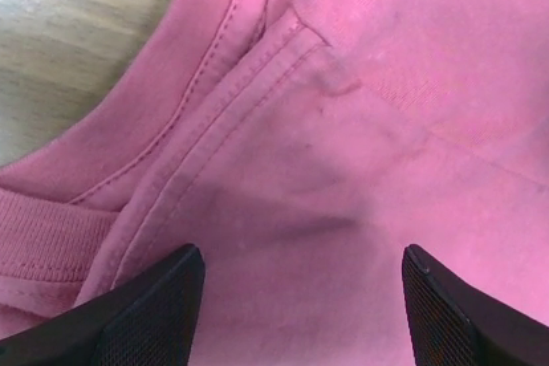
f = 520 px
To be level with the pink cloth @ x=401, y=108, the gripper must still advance 4.2 cm.
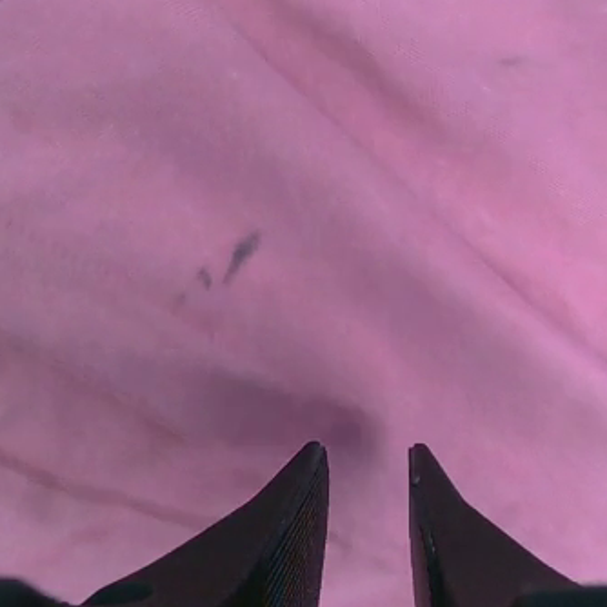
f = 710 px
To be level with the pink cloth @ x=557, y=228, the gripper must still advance 5.7 cm.
